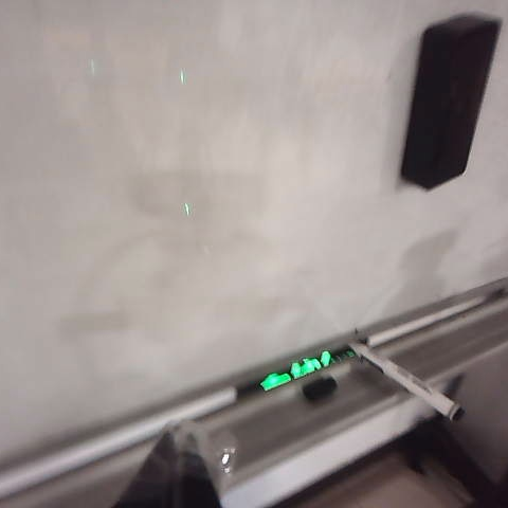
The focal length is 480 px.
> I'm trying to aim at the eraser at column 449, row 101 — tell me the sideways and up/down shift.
The move is 171 millimetres right and 8 millimetres up.
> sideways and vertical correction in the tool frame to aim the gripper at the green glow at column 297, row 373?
Aligning the claw with the green glow at column 297, row 373 in the tool frame takes 83 millimetres right and 261 millimetres down.
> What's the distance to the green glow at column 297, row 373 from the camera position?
Maybe 487 millimetres.
